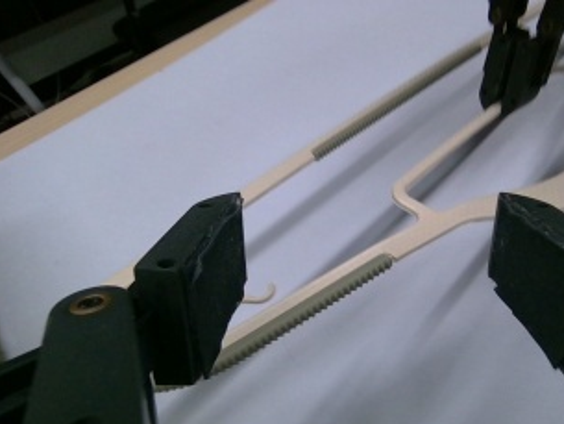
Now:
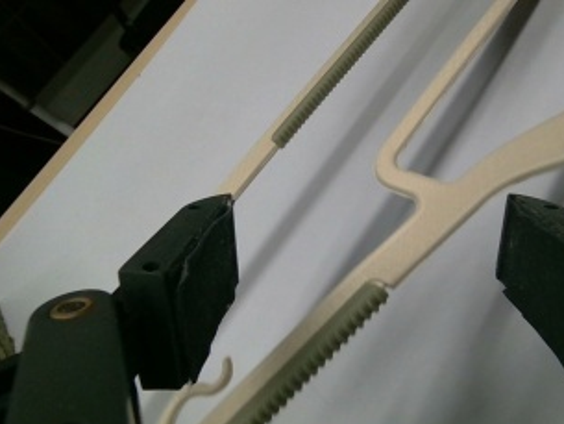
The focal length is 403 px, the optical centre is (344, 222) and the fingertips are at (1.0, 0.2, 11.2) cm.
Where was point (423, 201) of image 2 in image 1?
[421, 216]
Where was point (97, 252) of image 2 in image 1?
[89, 210]
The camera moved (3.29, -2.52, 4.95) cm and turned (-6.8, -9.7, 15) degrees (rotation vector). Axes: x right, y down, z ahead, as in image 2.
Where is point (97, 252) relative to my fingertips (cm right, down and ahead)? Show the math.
Same point in image 1: (89, 210)
Lens distortion: small
Corrected for the turn = (89, 210) rotated by (6.8, 9.7, -15) degrees = (174, 218)
Shift in x = 174 − 97 = 77 px
Pixels from centre = 174 − 344 = -170 px
Depth = (focal length × move right − pixels from centre × move ahead) ÷ shift = (403 × 3.29 − (-170) × 4.95) ÷ 77 = (1325.87 − (-841.5)) ÷ 77 = 2167.37 ÷ 77 = 28.1 cm
Right of the camera ≈ -17.4 cm
Down from the camera ≈ 2.1 cm
Offset = (right, down, depth) − fingertips = (-17.4, 2.1, 28.1) − (1.0, 0.2, 11.2) = (-18.4, 1.9, 16.9) cm
Between the fingers? no
